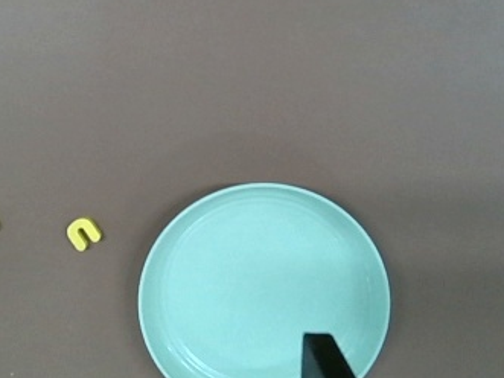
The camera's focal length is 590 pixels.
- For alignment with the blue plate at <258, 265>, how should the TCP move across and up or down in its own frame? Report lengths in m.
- The gripper should go 0.083m right and 0.087m down.
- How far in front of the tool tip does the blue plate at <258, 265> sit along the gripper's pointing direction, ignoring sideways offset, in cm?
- Roughly 30.8cm.
